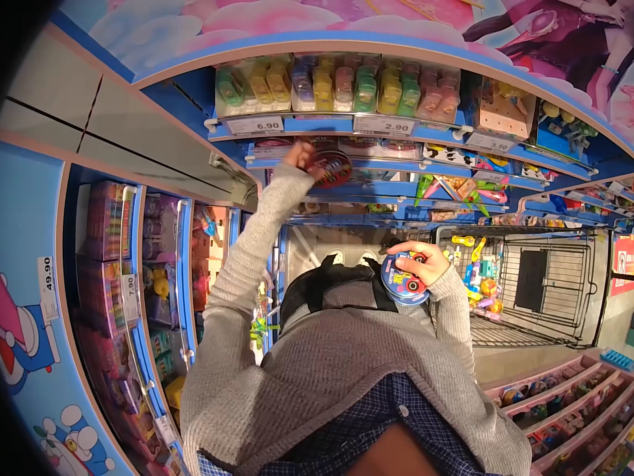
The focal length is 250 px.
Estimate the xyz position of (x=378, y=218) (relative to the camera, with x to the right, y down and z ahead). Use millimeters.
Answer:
(262, -83, 1025)

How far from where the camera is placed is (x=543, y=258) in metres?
0.688

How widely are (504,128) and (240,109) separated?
0.453 meters

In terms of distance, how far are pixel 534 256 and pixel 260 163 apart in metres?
1.115

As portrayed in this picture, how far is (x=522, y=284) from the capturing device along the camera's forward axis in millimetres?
788

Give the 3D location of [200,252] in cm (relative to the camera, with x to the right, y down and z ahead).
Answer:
(-39.5, 4.6, 75.3)

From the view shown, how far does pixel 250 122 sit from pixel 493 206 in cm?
83.0

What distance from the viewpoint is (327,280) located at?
44.8 centimetres

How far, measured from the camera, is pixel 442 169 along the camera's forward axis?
52.6cm

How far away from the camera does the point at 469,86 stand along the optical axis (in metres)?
0.296

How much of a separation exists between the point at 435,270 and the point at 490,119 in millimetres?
274

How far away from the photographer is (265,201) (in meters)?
0.387

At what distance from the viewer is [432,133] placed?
338 mm

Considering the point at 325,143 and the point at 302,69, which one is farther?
the point at 325,143

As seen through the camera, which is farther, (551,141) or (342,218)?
(342,218)

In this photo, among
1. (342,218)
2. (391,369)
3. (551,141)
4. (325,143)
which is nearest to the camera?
(391,369)

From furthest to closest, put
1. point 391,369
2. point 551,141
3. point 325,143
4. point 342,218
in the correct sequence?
point 342,218, point 325,143, point 551,141, point 391,369

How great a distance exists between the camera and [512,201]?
0.687 m

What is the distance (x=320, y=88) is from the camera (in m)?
0.292

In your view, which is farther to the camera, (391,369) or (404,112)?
(404,112)

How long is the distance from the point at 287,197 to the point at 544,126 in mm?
504

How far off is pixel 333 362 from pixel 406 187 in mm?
666

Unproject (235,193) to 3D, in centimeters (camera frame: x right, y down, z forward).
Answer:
(-55.6, -29.4, 156.4)
